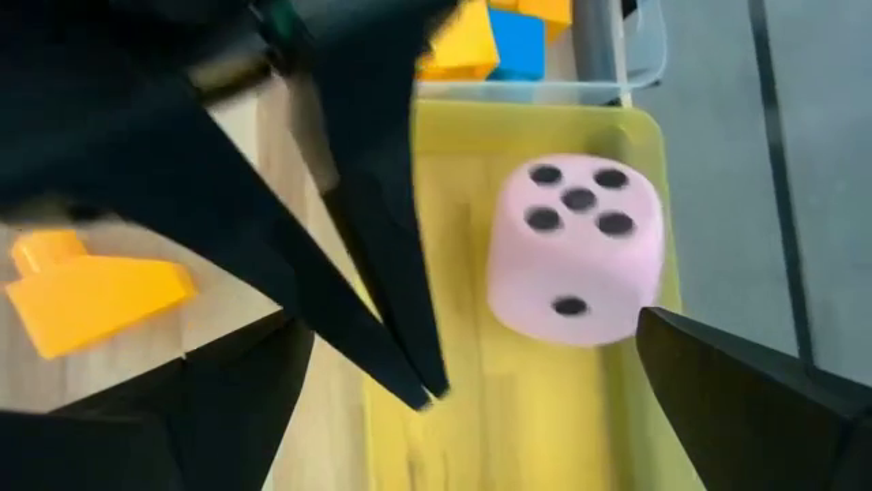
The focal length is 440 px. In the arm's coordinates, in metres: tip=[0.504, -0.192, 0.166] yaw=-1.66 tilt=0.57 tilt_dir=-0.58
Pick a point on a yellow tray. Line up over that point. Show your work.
Yellow tray: pixel (549, 423)
Where the gripper would land: (371, 315)
Gap right in the image: about 0.121 m
Gap up in the image: about -0.072 m
Image right, in the arm's axes = (cos(yaw), sin(yaw)) = (cos(-1.66), sin(-1.66)) = (-0.089, -0.996)
Image up, in the arm's axes = (-sin(yaw), cos(yaw)) = (0.996, -0.089)
Move = gap right * image right + gap up * image up = 0.121 * (-0.089, -0.996) + (-0.072) * (0.996, -0.089) = (-0.082, -0.114) m
Goal = tip + move = (0.504, -0.192) + (-0.082, -0.114) = (0.422, -0.306) m
Length of the move = sqrt((-0.082)^2 + (-0.114)^2) = 0.140 m
Lined up before the move (within 0.02 m)? 0.140 >= 0.02, so no
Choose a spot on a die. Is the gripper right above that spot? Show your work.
Die: pixel (579, 229)
Where the gripper would land: (371, 315)
Gap right in the image: about 0.082 m
Gap up in the image: about 0.040 m
Image right, in the arm's axes = (cos(yaw), sin(yaw)) = (cos(-1.66), sin(-1.66)) = (-0.089, -0.996)
Image up, in the arm's axes = (-sin(yaw), cos(yaw)) = (0.996, -0.089)
Move = gap right * image right + gap up * image up = 0.082 * (-0.089, -0.996) + 0.040 * (0.996, -0.089) = (0.033, -0.085) m
Goal = tip + move = (0.504, -0.192) + (0.033, -0.085) = (0.537, -0.277) m
Length of the move = sqrt(0.033^2 + (-0.085)^2) = 0.091 m
Lined up (within 0.02 m)? 0.091 >= 0.02, so no
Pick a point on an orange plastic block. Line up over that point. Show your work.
Orange plastic block: pixel (83, 295)
Where the gripper would land: (371, 315)
Gap right in the image: about -0.139 m
Gap up in the image: about 0.009 m
Image right, in the arm's axes = (cos(yaw), sin(yaw)) = (cos(-1.66), sin(-1.66)) = (-0.089, -0.996)
Image up, in the arm's axes = (-sin(yaw), cos(yaw)) = (0.996, -0.089)
Move = gap right * image right + gap up * image up = -0.139 * (-0.089, -0.996) + 0.009 * (0.996, -0.089) = (0.021, 0.138) m
Goal = tip + move = (0.504, -0.192) + (0.021, 0.138) = (0.525, -0.054) m
Length of the move = sqrt(0.021^2 + 0.138^2) = 0.140 m
Lined up before the move (within 0.02 m)? 0.140 >= 0.02, so no
